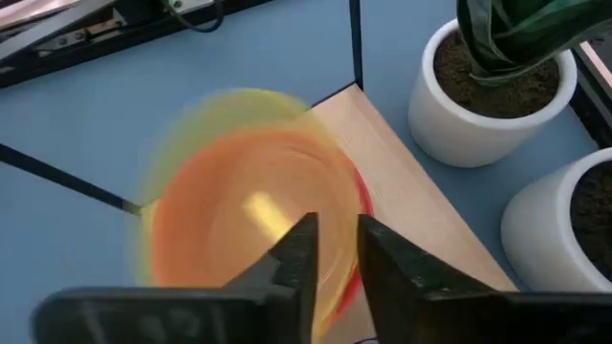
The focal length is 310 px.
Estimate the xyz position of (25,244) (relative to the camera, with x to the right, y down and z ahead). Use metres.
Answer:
(-0.290, 0.072, 0.314)

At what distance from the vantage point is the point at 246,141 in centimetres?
18.0

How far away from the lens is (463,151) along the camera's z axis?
0.800ft

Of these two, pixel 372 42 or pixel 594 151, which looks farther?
pixel 372 42

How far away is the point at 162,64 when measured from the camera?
37.2 cm

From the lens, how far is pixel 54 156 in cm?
34.9

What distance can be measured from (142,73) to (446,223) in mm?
371

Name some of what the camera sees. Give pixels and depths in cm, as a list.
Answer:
- yellow bowl (239,215): 17.0 cm

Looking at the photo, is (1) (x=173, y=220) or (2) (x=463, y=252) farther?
(2) (x=463, y=252)

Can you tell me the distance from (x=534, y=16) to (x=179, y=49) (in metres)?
0.360

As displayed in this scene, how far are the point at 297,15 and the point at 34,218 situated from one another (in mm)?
366

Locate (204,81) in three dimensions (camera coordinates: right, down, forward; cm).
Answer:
(-12.0, -10.5, 35.2)

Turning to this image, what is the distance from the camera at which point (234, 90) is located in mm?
341

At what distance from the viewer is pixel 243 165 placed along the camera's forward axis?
0.585 feet

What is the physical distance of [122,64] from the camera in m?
0.383

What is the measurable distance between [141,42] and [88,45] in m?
0.063

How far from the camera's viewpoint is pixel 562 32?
140 mm

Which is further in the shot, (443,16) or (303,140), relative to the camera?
(443,16)
